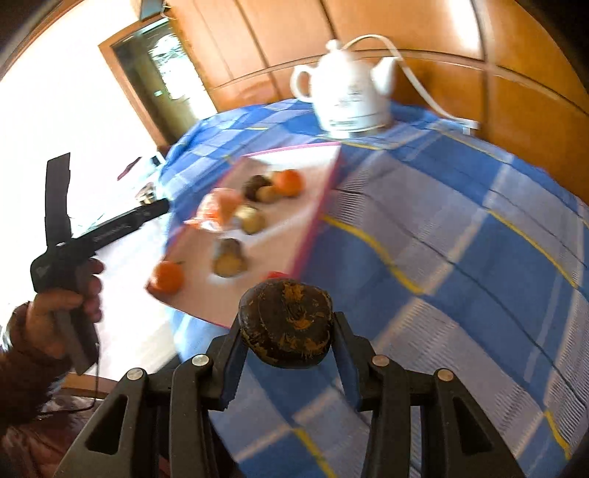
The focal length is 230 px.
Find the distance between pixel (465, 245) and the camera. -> About 18.1 centimetres.
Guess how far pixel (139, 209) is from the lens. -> About 19.0 centimetres.
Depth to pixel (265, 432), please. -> About 13.9 centimetres.
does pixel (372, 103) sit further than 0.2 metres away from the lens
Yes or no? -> Yes.
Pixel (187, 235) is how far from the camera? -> About 30.2 centimetres.
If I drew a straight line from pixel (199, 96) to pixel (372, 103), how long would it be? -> About 428.5 centimetres.
